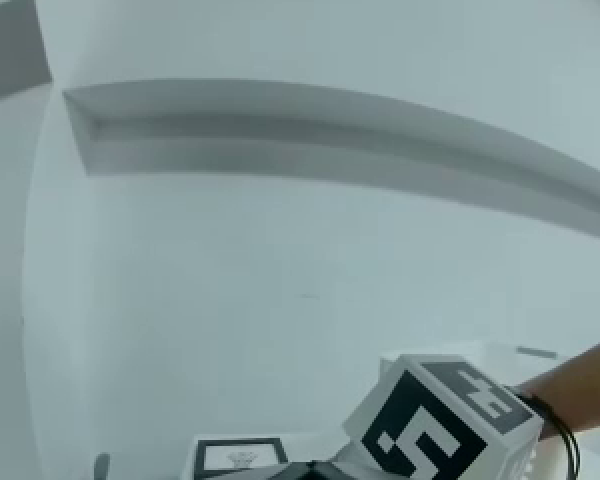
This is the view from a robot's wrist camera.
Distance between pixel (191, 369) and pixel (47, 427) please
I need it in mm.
364 mm
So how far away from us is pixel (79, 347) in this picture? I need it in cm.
65.4 cm
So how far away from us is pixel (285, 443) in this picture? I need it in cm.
48.9 cm
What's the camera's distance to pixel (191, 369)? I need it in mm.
679 mm
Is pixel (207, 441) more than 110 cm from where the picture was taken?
nope
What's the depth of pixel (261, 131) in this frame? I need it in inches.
29.8 in
